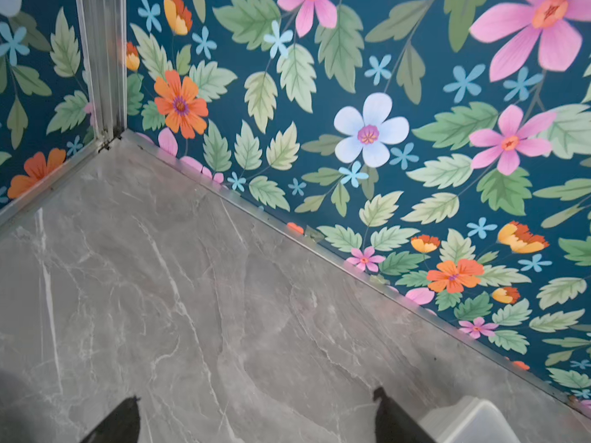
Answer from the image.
the square lunch box located at (484, 434) approach depth from the jaw tips = 149 millimetres
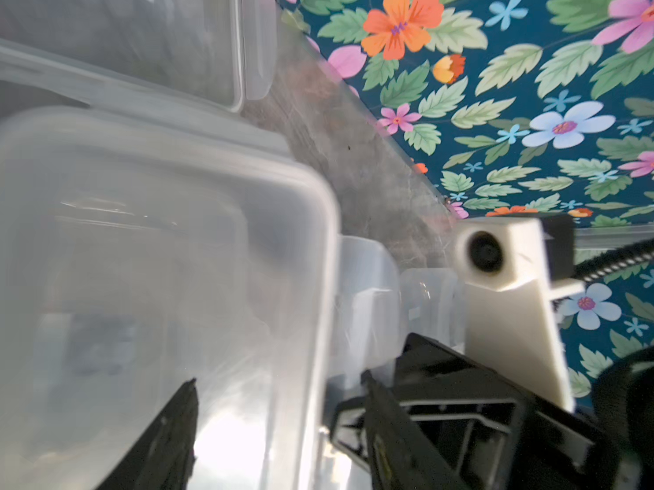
the box located at (108, 259) approach depth from the jaw tips = 90 millimetres
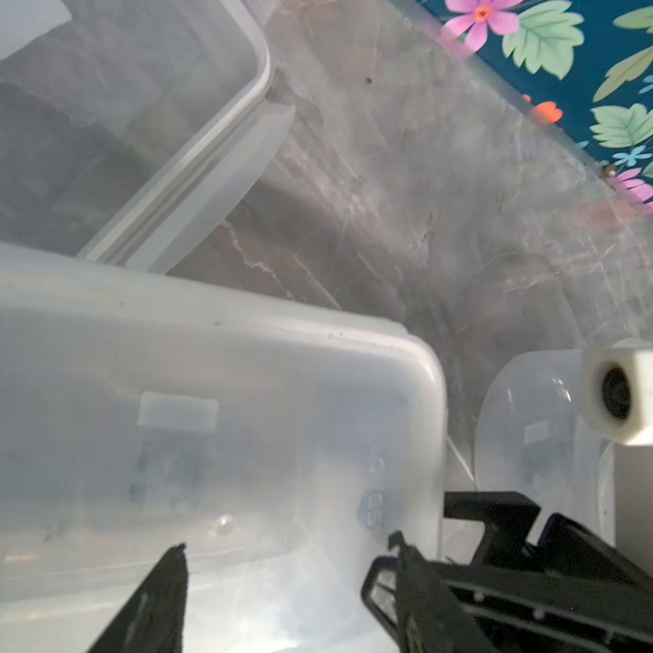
the round lunch box located at (519, 418) approach depth from the jaw tips = 186 millimetres
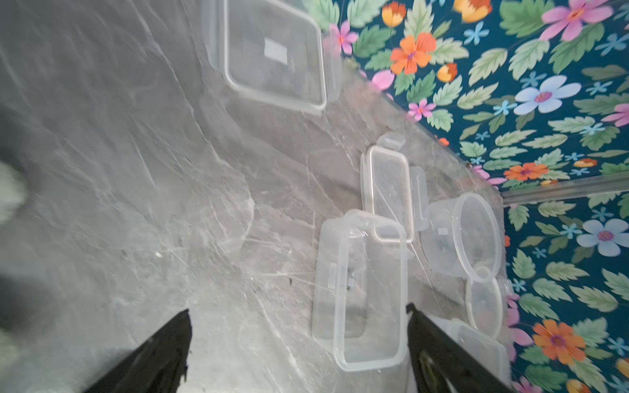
the rectangular box located at (360, 292) approach depth from the jaw tips = 189 millimetres
